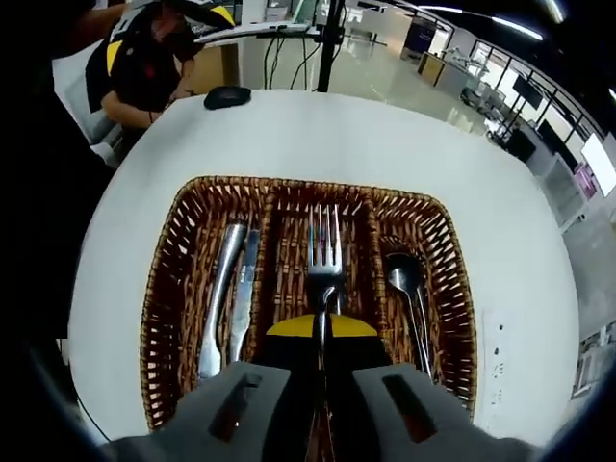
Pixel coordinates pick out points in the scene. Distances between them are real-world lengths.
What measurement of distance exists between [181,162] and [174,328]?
0.746ft

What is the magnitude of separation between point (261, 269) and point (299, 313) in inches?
2.22

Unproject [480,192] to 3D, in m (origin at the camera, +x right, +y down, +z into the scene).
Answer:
(0.300, -0.059, 0.287)

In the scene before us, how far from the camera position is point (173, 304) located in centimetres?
13.1

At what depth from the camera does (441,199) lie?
0.860ft

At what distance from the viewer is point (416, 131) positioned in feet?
1.139

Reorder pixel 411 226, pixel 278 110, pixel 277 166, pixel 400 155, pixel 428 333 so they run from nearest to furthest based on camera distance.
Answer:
pixel 428 333 < pixel 411 226 < pixel 277 166 < pixel 400 155 < pixel 278 110

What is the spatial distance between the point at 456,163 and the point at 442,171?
0.067 metres

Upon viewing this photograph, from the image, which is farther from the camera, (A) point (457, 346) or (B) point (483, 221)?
(B) point (483, 221)

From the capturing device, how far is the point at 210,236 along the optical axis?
0.184m

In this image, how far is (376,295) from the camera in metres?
0.131

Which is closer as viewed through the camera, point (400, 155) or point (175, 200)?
point (175, 200)

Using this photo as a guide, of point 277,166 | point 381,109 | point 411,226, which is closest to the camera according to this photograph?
point 411,226

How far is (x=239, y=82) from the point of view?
1520 millimetres

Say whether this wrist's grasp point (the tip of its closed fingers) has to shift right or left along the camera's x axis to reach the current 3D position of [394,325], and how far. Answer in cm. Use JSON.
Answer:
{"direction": "right", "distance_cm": 5.5}

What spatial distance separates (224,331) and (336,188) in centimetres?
15.7

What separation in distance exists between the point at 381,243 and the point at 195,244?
0.185 metres

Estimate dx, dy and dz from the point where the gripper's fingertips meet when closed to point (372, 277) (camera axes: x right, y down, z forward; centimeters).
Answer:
(2.7, -1.7, 1.3)

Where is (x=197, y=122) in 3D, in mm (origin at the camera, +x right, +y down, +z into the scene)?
(-224, -188, 292)

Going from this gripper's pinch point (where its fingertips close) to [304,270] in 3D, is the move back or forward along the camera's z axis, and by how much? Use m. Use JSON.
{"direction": "forward", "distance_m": 0.050}

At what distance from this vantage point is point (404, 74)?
3.381 metres

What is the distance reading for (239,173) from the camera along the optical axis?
0.777 feet

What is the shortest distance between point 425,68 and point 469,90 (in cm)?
120.2

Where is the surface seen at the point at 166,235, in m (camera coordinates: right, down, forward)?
(-0.123, 0.009, 0.130)

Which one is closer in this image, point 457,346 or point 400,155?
point 457,346

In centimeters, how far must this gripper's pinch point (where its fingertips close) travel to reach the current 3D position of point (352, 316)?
4.1

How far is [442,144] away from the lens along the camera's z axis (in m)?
0.340
